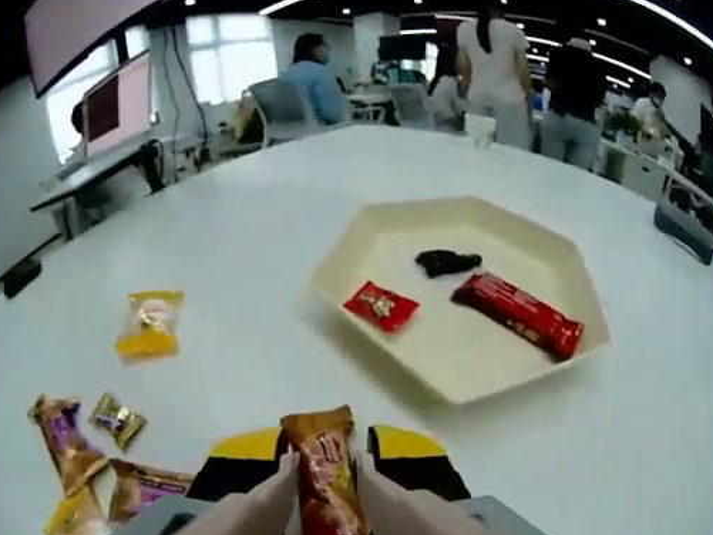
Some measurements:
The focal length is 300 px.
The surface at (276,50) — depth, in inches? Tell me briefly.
I'd say 172.1 in.
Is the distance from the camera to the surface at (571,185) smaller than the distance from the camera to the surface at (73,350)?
no
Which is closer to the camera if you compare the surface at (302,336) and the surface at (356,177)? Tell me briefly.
It's the surface at (302,336).
